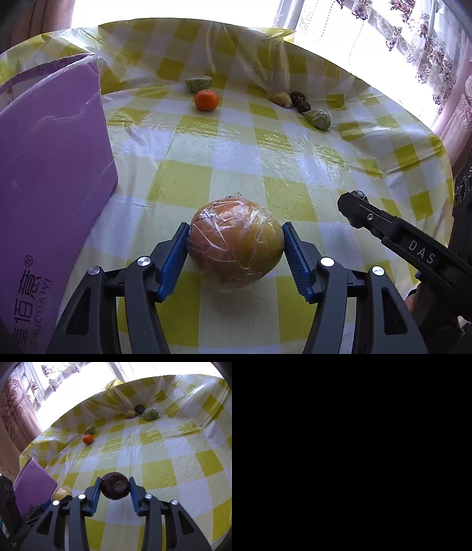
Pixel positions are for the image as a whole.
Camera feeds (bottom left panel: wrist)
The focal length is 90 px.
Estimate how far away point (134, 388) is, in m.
0.321
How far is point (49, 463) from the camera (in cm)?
39.7
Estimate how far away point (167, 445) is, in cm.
17.1
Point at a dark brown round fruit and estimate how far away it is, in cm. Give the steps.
Pixel: (115, 486)
Endpoints: (109, 472), (119, 499)
Apparent size = sqrt((119 - 109)^2 + (499 - 472)^2) = 29 px
Actual size: about 3.7 cm
Distance from the camera = focal length * actual size / apparent size = 90 * 3.7 / 29 = 11.5 cm
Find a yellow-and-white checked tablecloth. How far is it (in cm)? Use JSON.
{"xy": [159, 452], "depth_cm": 16.9}
